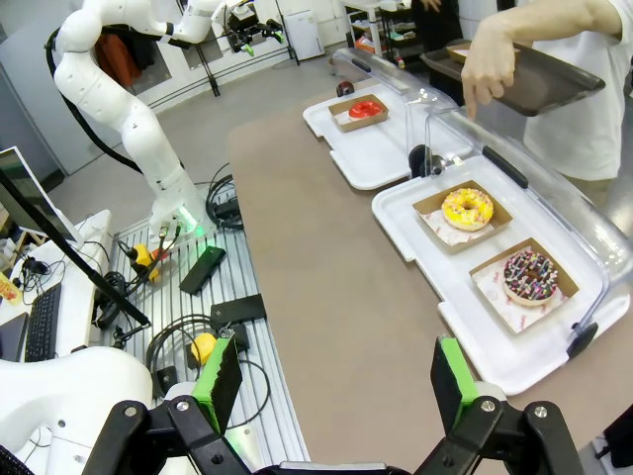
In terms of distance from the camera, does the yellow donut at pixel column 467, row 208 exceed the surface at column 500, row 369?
Yep

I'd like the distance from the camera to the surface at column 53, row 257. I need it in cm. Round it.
Approx. 107cm

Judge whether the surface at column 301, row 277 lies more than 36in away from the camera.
Nope

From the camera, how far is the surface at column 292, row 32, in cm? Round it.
Approx. 358cm

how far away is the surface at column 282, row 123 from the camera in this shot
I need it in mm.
Approx. 1067mm

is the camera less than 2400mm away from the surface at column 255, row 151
Yep

